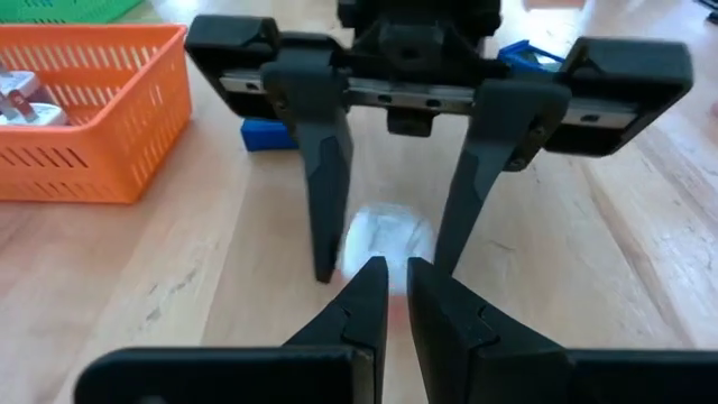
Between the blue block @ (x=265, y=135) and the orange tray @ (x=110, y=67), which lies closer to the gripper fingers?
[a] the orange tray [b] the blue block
[b]

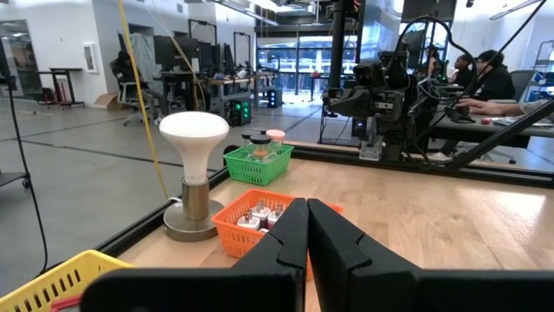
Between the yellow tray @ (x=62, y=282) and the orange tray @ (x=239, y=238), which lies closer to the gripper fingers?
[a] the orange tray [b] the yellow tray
[a]

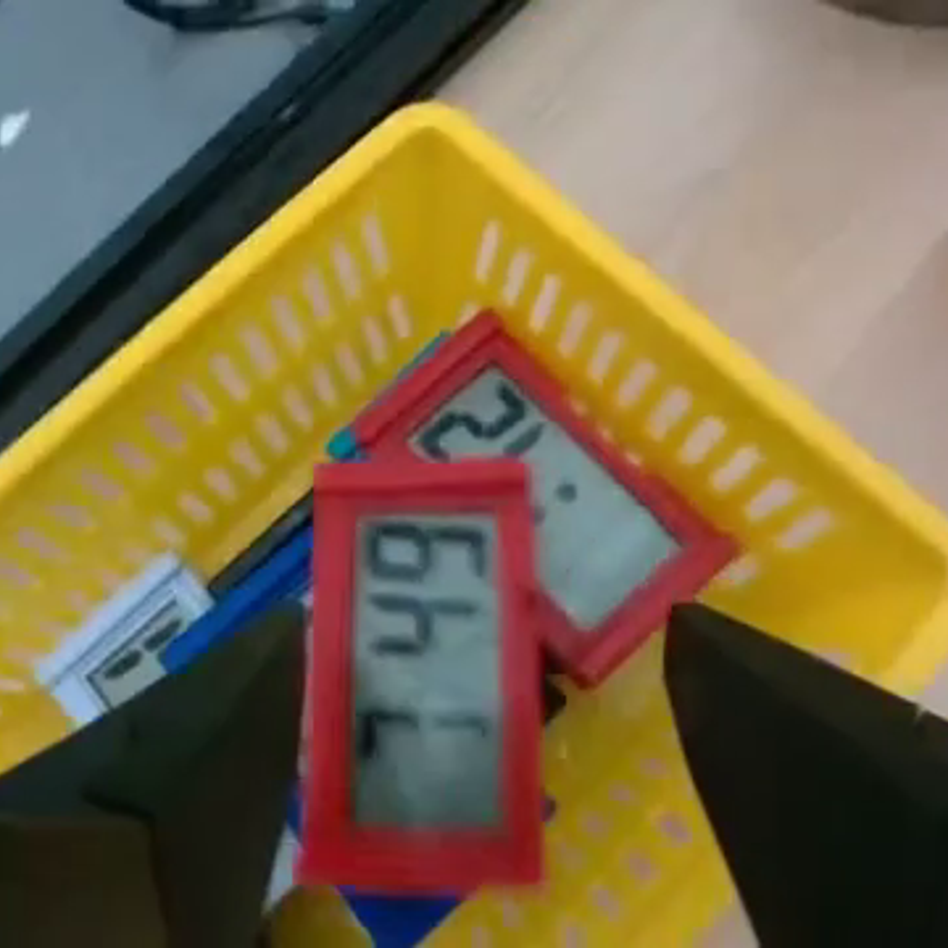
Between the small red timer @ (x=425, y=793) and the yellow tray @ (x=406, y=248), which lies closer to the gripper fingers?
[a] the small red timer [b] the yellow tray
[a]

